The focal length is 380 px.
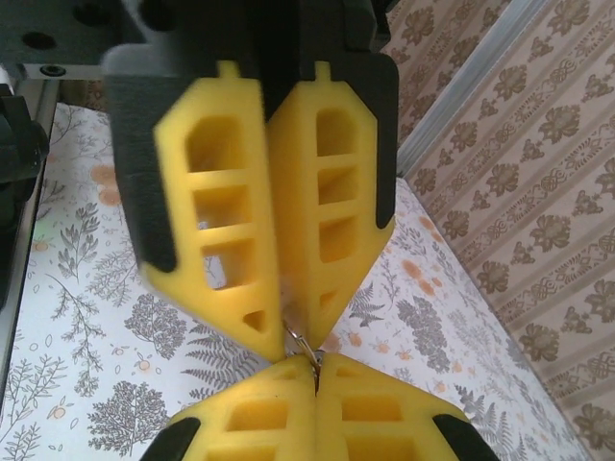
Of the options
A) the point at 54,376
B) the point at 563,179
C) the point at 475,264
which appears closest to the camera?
the point at 54,376

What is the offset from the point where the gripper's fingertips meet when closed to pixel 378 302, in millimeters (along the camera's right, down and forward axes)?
(100, 72, 469)

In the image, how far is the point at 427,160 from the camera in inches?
35.90

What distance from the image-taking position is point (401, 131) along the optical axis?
2.924 feet

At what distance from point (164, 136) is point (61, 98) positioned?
670 mm

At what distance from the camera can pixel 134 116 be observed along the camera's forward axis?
0.062 m

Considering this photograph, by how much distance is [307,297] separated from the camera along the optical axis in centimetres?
8.6

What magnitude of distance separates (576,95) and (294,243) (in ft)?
2.516

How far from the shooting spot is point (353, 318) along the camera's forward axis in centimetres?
51.7

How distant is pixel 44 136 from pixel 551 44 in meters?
0.813

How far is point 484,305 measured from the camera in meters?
0.696

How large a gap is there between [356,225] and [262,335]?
1.31 inches

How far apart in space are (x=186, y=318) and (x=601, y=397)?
2.075 feet

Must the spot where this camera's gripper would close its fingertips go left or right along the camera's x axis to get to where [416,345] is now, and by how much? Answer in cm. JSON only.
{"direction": "right", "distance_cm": 15.2}

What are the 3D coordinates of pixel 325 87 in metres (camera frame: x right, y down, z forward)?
(0.003, -0.030, 0.079)

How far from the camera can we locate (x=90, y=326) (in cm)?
35.1

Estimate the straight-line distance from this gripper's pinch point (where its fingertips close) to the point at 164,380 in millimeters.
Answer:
309

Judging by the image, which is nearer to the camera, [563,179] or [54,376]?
[54,376]

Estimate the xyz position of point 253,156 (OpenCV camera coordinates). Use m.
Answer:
(-0.011, -0.015, 0.073)

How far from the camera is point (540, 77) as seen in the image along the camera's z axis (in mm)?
700

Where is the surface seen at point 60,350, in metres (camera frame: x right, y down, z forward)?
(-0.220, 0.105, 0.325)

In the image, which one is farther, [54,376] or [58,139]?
[58,139]

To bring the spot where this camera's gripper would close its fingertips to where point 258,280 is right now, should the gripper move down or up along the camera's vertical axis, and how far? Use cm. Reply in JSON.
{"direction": "up", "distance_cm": 2.5}

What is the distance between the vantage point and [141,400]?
32.9cm

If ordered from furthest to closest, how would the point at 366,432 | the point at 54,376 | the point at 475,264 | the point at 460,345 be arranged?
the point at 475,264 → the point at 460,345 → the point at 54,376 → the point at 366,432

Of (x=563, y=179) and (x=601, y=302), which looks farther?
(x=563, y=179)

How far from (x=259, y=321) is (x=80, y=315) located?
1.133 ft
